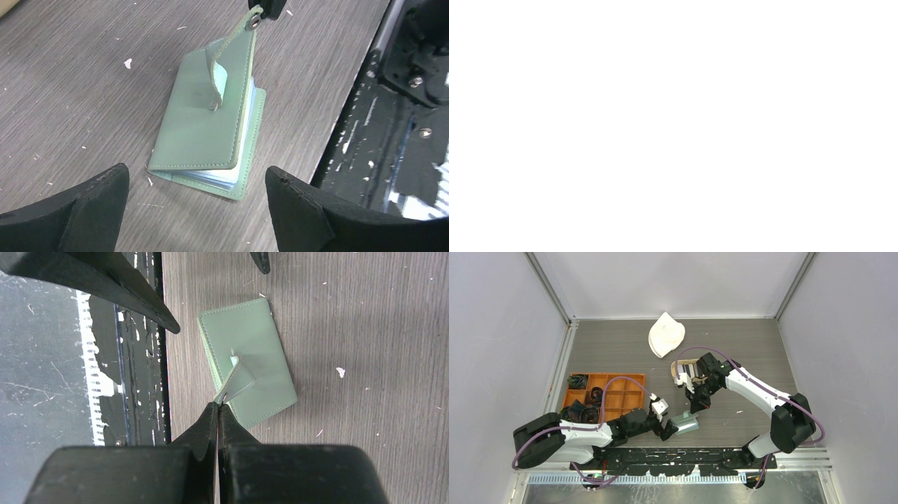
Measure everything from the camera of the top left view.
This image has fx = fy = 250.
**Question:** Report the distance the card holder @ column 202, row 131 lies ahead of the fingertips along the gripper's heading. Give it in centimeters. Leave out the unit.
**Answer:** 2.8

